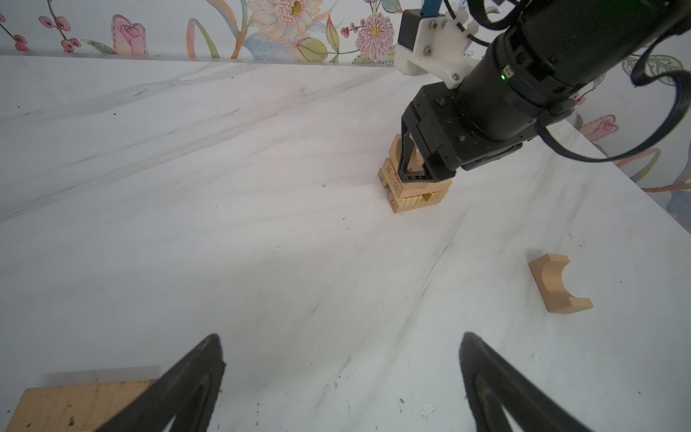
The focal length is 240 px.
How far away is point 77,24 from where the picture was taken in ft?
1.225

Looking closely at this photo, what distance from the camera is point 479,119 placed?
180 millimetres

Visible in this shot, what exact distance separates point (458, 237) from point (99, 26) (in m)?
0.621

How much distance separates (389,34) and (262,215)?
0.491 metres

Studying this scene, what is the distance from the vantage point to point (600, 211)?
408mm

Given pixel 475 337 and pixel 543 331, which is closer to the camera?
pixel 475 337

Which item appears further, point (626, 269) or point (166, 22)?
point (166, 22)

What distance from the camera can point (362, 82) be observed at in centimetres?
48.2

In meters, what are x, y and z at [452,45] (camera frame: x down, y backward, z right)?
(-0.131, -0.208, 0.095)

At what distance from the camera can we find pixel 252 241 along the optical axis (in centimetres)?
26.4

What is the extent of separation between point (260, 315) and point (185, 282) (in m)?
0.078

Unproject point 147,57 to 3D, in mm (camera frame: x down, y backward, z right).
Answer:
(-251, -427, -345)

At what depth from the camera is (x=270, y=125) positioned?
0.366m

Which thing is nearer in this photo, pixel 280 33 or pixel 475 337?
pixel 475 337

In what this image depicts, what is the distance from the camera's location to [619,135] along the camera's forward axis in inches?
21.43

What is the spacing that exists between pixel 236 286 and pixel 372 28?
541mm

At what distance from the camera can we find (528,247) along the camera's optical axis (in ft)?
1.101
